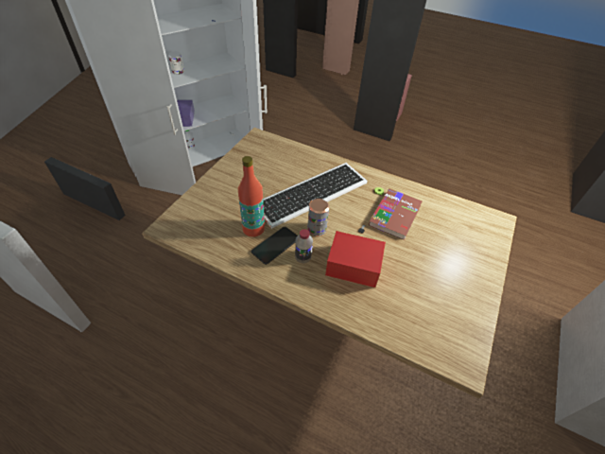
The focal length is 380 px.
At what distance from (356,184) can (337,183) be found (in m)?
0.07

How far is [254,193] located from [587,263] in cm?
210.3

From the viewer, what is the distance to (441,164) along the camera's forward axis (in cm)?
276.5

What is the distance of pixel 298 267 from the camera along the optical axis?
121.9 cm

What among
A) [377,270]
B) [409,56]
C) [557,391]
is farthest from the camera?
[409,56]

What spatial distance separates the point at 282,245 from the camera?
4.148ft

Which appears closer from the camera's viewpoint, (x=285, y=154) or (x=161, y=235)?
(x=161, y=235)

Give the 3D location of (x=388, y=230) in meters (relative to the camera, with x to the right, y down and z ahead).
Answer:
(0.295, 0.011, 1.319)

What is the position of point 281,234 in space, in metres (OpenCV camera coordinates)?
(-0.072, 0.024, 1.296)

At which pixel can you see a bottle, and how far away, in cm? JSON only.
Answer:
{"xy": [303, 247], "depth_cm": 116.8}

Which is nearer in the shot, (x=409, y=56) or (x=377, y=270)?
(x=377, y=270)

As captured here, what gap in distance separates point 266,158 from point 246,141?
0.14 metres

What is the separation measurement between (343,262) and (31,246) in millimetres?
1930

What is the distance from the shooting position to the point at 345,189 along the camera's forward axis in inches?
56.88

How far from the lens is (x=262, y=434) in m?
1.57

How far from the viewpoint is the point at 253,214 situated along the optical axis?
1.21 metres

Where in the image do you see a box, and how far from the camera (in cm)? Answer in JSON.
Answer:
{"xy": [355, 258], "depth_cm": 115.2}

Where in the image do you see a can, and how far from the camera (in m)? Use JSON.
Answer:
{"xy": [318, 217], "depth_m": 1.229}

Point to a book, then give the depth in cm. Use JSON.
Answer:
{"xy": [395, 214], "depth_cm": 135.5}

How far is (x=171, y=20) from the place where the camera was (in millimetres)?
2105

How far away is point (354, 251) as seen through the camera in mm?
1171
